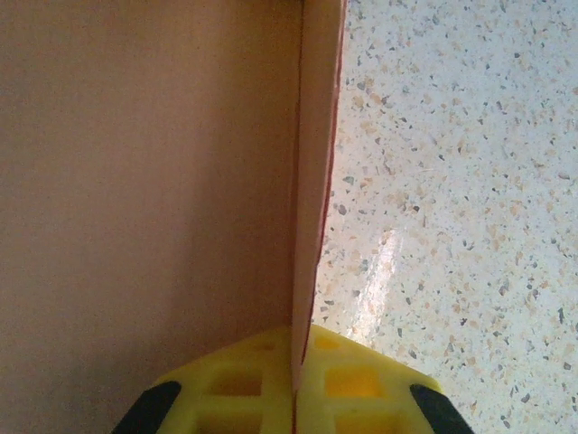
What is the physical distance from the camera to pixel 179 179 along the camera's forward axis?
9.5 cm

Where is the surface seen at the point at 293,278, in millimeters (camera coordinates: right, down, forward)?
(1, 18, 100)

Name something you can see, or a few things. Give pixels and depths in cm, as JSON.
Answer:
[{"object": "box floor", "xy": [145, 200], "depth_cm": 9.2}]

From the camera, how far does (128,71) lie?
0.311 feet

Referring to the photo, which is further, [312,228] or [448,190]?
[448,190]

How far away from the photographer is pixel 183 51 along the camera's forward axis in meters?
0.10

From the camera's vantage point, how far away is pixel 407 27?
12.6cm

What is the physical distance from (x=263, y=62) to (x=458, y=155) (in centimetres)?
7.5

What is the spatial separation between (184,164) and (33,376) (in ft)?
0.20

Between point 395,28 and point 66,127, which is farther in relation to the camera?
point 395,28

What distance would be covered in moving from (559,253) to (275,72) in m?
0.13

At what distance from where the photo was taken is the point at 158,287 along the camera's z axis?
90mm

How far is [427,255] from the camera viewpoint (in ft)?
0.38

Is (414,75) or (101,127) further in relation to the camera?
(414,75)

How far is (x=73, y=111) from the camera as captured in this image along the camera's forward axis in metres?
0.09

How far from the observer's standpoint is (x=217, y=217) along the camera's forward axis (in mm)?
97

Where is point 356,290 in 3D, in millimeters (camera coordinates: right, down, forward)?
(20, 22, 106)

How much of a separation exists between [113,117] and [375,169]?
78 millimetres
